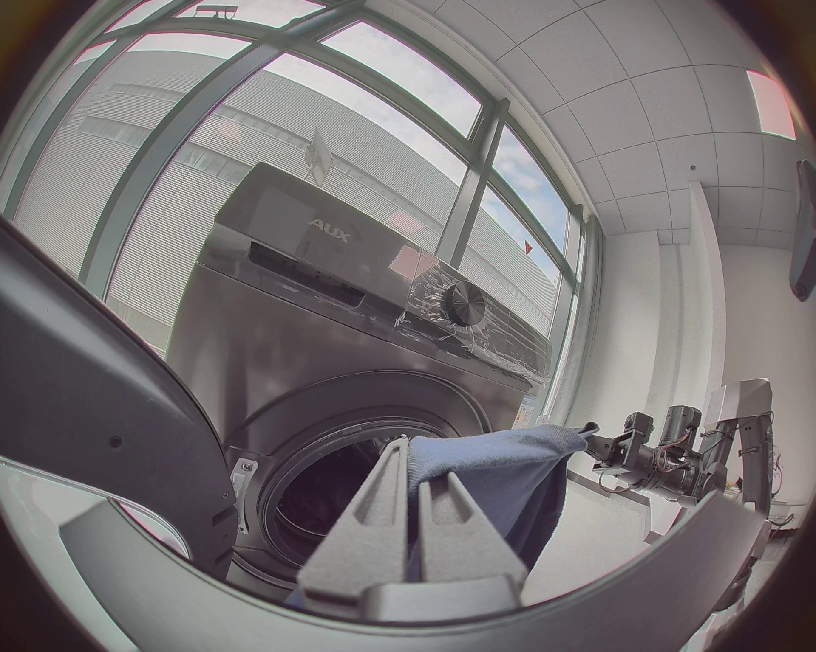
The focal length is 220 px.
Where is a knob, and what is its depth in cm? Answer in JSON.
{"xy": [463, 299], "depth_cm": 27.5}
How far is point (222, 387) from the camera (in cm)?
17.1
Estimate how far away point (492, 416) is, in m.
0.346
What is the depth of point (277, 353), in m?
0.194
